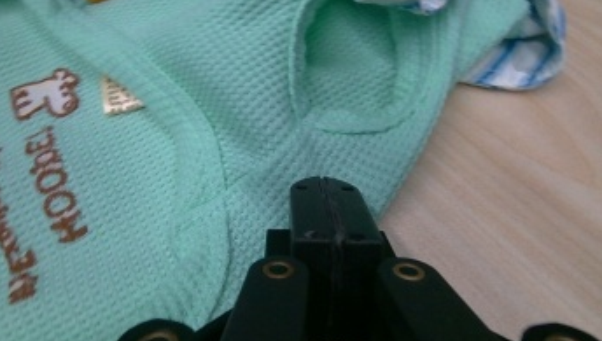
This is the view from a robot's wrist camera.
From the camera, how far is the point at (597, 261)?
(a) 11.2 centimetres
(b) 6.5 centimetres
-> (a)
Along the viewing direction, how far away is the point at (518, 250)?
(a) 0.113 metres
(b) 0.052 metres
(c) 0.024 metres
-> (a)
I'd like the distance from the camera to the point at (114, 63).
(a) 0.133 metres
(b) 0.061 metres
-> (a)
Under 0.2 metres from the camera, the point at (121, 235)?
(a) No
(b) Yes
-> (b)
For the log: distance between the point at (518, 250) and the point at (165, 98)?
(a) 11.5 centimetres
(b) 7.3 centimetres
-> (a)
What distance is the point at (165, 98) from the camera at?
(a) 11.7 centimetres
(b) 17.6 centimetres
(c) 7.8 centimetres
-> (a)
